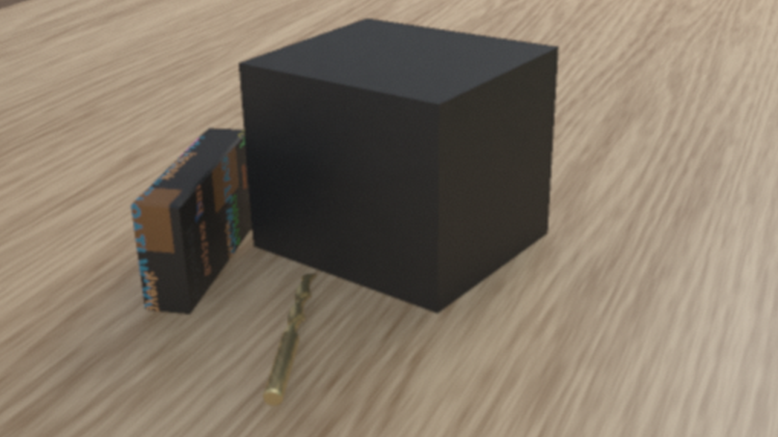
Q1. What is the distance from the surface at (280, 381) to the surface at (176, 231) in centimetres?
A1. 6.0 centimeters.

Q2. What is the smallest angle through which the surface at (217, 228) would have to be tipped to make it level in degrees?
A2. 90°.

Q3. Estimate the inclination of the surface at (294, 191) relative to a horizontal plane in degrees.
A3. 90°.

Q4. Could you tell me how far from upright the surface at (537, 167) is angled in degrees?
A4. 0°.

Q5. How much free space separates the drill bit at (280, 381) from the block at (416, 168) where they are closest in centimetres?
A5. 0.7 centimeters.

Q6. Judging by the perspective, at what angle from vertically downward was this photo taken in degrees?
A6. 65°.

